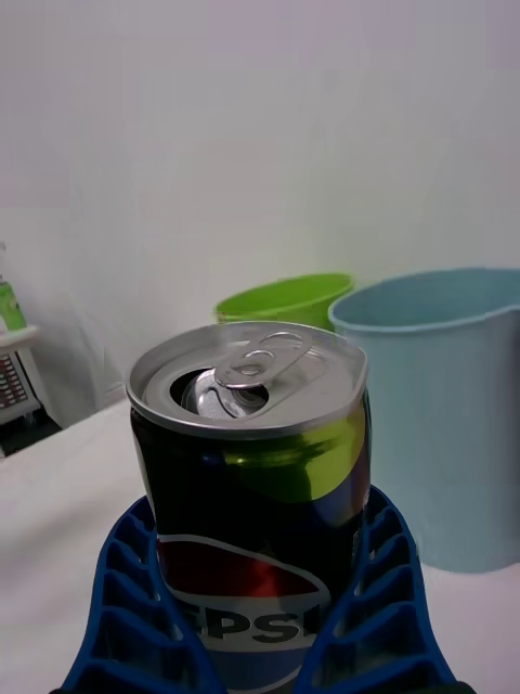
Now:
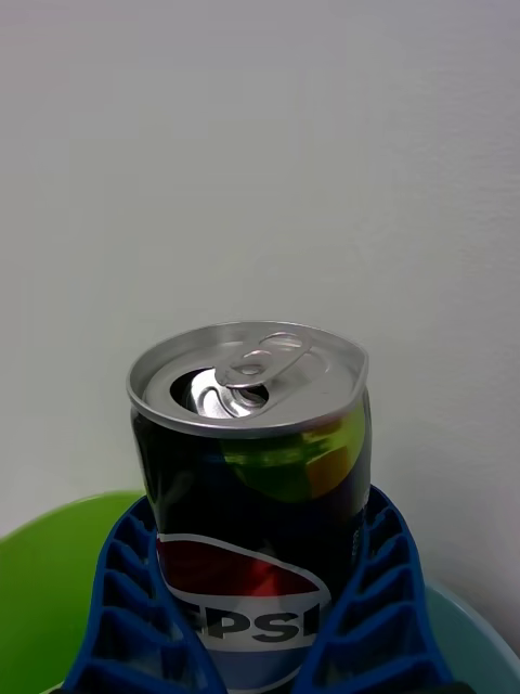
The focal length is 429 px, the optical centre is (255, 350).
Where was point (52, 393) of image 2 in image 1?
[258, 223]
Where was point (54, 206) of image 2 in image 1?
[281, 86]
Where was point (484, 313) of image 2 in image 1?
out of view
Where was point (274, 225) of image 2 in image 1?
[422, 69]
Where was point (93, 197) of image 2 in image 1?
[308, 74]
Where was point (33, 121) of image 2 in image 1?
[274, 32]
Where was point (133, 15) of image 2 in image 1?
out of view
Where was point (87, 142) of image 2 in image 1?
[309, 39]
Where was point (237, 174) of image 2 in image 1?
[402, 41]
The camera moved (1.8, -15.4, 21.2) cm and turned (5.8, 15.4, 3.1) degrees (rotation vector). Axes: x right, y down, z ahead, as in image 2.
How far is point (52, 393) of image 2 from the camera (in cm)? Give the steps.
Match in image 1: (258, 223)
Lens distortion: small
Corrected for the turn = (258, 223) rotated by (-5.8, -15.4, -3.1) degrees = (135, 269)
Shift in y = 269 - 393 = -124 px
Pixels from centre = 269 - 350 = -81 px
Depth = (focal length × move down - pixels from centre × move ahead) / shift = (429 × (-15.4) - (-81) × 21.2) / (-124) = (-6606.6 - (-1717.2)) / (-124) = -4889.4 / (-124) = 39.4 cm
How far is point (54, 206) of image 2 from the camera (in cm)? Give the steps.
Match in image 1: (281, 86)
Lens distortion: small
Corrected for the turn = (281, 86) rotated by (-5.8, -15.4, -3.1) degrees = (153, 139)
Shift in x = 153 - 54 = 99 px
Pixels from centre = 153 - 255 = -102 px
Depth = (focal length × move right - pixels from centre × move ahead) / shift = (429 × 1.8 - (-102) × 21.2) / 99 = (772.2 - (-2162.4)) / 99 = 2934.6 / 99 = 29.6 cm
